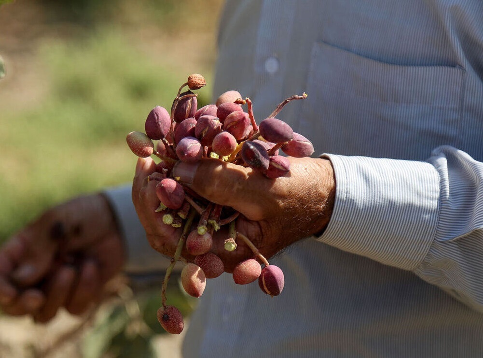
Q1. Check: the shirt cuff at (384, 209) nearer than 32 inches to camera? (Y/N)
A1. Y

Q2. Is the surface at (227, 61) farther from the camera than the cluster of pistachio, or is it the other way around? Answer in a sentence.
A2. As for the surface at (227, 61) and the cluster of pistachio, the farther away is the surface at (227, 61).

Q3. Which one is closer up, the shirt pocket or the surface at (241, 33)? Answer in a sentence.
A3. Of the shirt pocket and the surface at (241, 33), the lower depth value goes to the shirt pocket.

Q4. What's the range from the camera to the surface at (340, 2)? Tell me briefly.
A4. The depth of the surface at (340, 2) is 24.9 inches.

Q5. What's the distance from my viewpoint to the surface at (203, 231)? Answer in a sentence.
A5. The z-distance from the camera to the surface at (203, 231) is 19.2 inches.

Q6. How far is it from the cluster of pistachio at (194, 209) over to the shirt cuff at (384, 209)? Answer in a sentence.
A6. A string stretched from the cluster of pistachio at (194, 209) to the shirt cuff at (384, 209) would measure 5.1 inches.

